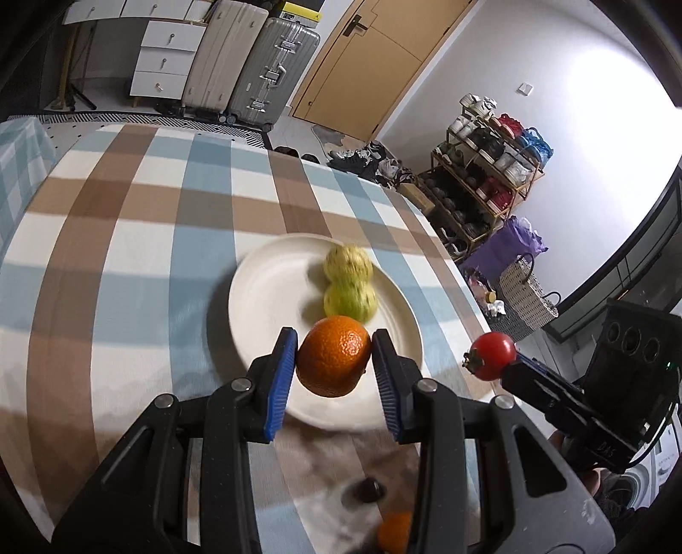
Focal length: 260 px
Q: Tell me if the surface at (473,222) is beyond 4 meters from the camera.
A: no
Q: So how far away from us is the surface at (285,95) in this picture? Reply in plain English.
A: It's roughly 1.362 meters from the lens.
Q: which is nearer, the surface at (301,247) or the surface at (536,321)
Reply in plain English.
A: The surface at (301,247) sits closer.
Q: What depth does the camera see the surface at (266,304) at? Reply in plain English.
A: 0.225 meters or so.
Q: Report the depth difference of the surface at (336,199) with respect to the surface at (428,338). Reply in plain English.
A: Close to 0.104 meters.
